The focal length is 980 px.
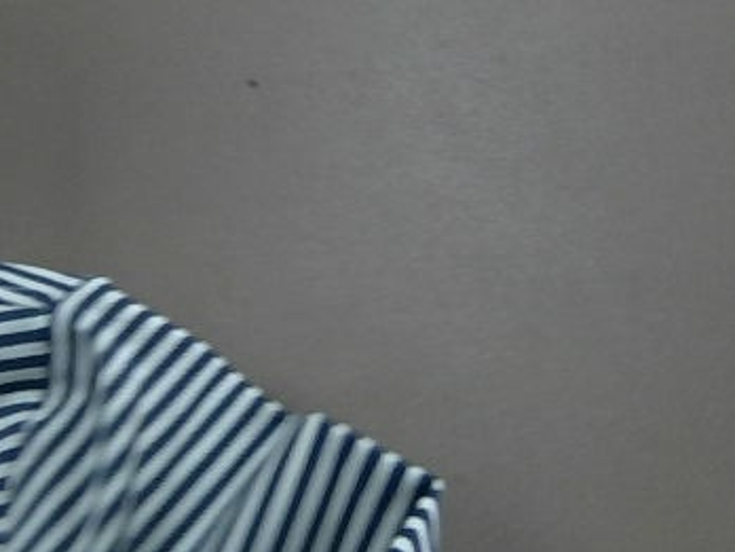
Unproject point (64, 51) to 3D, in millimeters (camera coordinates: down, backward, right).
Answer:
(-68, -287, -92)

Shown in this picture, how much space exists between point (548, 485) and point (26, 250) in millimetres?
150

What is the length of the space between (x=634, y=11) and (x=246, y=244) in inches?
5.61

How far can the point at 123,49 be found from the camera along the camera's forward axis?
0.289 metres

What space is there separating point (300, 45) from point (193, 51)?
1.29 inches

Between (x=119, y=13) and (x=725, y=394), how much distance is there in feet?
0.668

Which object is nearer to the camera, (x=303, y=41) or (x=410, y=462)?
(x=410, y=462)

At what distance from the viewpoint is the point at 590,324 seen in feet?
0.865

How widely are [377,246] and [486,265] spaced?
30mm

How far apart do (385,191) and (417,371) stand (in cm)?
5.3

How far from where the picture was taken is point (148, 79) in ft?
0.935

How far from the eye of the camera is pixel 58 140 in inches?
10.85

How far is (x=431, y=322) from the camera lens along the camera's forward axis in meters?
0.261

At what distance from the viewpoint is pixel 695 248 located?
27.4 cm

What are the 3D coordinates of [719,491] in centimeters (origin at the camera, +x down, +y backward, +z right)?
(5.2, -24.8, 8.5)

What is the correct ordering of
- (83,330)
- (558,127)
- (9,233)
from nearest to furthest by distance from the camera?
1. (83,330)
2. (9,233)
3. (558,127)

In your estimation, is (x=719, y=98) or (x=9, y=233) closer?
(x=9, y=233)

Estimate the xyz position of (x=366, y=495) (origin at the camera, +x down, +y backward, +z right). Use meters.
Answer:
(0.050, -0.226, 0.000)

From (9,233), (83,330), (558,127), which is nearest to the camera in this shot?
(83,330)

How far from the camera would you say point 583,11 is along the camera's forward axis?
11.99 inches

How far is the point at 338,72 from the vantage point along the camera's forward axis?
290 millimetres

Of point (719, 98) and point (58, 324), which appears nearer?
point (58, 324)

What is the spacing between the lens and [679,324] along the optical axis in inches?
10.44
